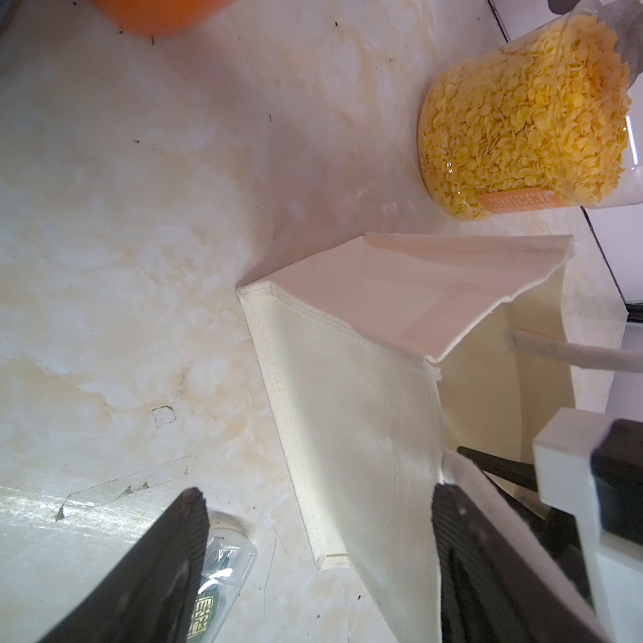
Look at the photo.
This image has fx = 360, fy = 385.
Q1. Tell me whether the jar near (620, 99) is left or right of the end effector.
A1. right

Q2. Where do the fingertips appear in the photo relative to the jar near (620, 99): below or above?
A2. below

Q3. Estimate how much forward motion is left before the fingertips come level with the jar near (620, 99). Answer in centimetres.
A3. 19.8 centimeters

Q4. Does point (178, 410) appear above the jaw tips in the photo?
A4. yes

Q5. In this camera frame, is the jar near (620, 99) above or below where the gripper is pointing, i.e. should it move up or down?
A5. up

